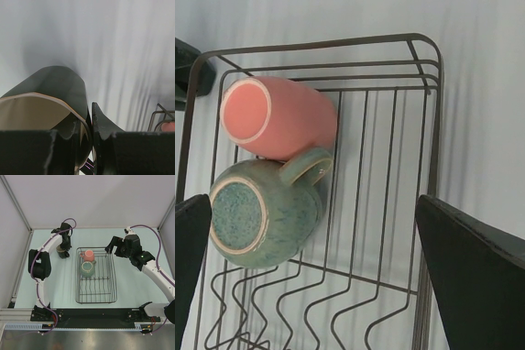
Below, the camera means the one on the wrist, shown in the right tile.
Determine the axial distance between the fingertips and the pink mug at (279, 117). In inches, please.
~5.4 in

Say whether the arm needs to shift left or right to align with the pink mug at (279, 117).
Left

